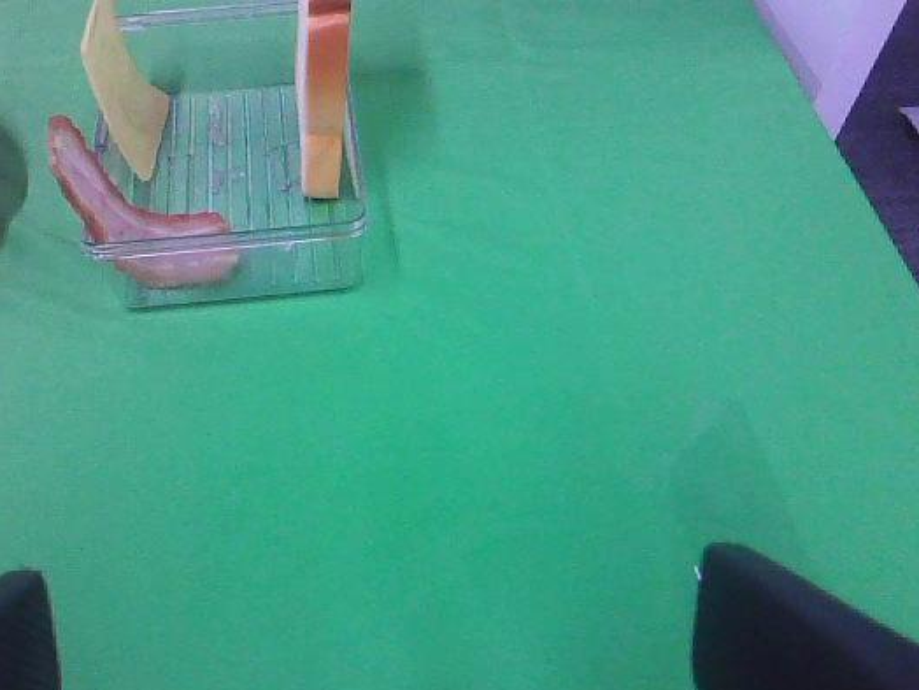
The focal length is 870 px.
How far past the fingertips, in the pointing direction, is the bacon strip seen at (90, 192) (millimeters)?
314
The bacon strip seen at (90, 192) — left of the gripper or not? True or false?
true
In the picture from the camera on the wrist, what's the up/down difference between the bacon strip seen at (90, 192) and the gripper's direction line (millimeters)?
12 up
